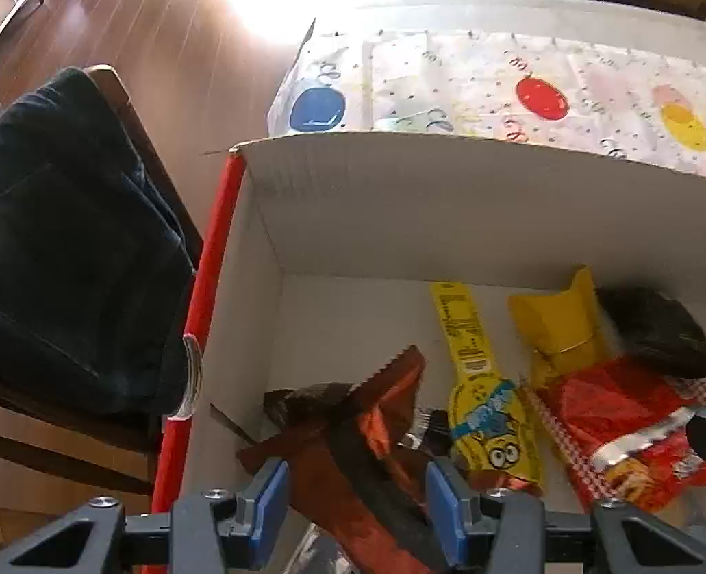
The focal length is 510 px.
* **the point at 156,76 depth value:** 164.6cm
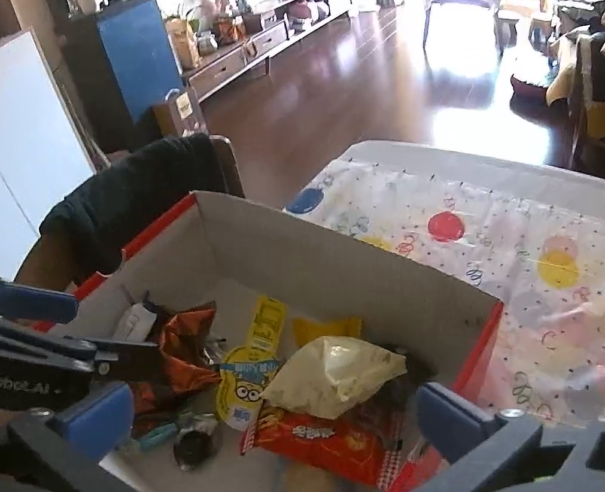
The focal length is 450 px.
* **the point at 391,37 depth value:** 345.2cm
